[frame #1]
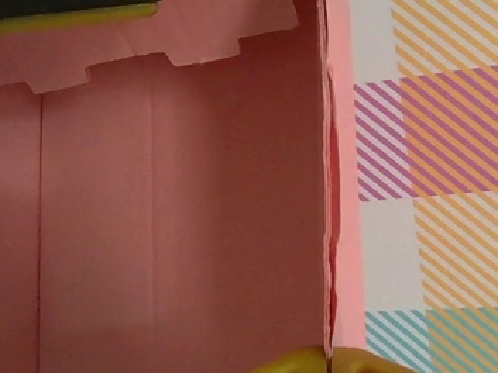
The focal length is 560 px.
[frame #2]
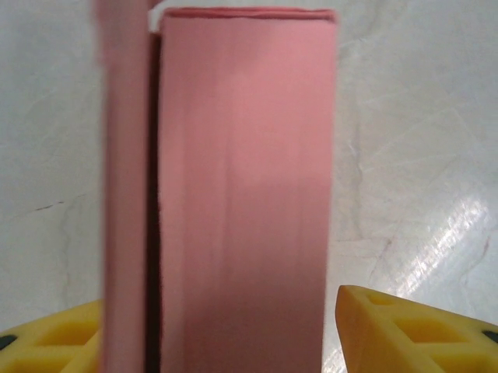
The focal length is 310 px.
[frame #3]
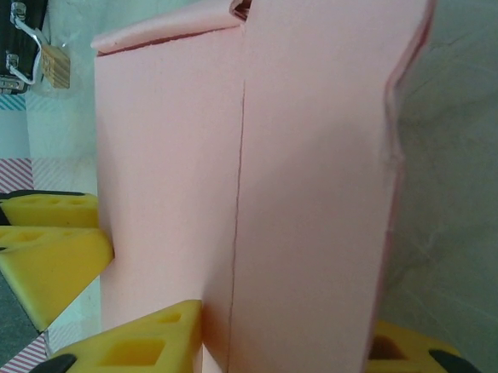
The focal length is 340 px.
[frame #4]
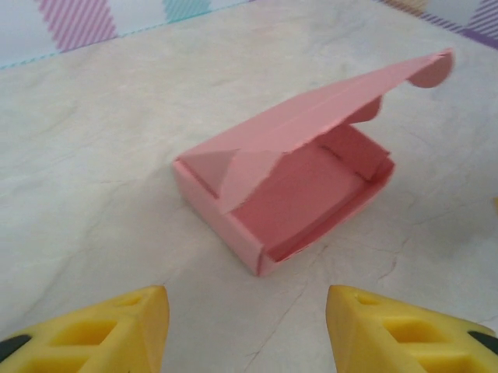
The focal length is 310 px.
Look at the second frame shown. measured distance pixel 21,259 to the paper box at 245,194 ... 7.0in
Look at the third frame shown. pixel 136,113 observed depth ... 4.5in
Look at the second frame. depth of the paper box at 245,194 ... 2.6in
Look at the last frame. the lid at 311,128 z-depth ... 5.5in
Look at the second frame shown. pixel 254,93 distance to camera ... 2.6in
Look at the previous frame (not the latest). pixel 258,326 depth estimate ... 2.7in
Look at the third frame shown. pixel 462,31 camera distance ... 2.9in
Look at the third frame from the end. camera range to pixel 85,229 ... 7.0in
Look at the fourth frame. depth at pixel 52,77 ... 14.9in
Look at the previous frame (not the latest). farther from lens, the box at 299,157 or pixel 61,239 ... pixel 61,239
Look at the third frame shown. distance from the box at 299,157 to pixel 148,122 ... 2.6in
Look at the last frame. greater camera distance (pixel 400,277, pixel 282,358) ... pixel 400,277
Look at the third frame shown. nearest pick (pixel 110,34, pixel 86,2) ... pixel 110,34
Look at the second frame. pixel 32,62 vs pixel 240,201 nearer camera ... pixel 240,201
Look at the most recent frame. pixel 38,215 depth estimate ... 10.0in
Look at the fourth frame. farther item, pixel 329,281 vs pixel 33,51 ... pixel 33,51
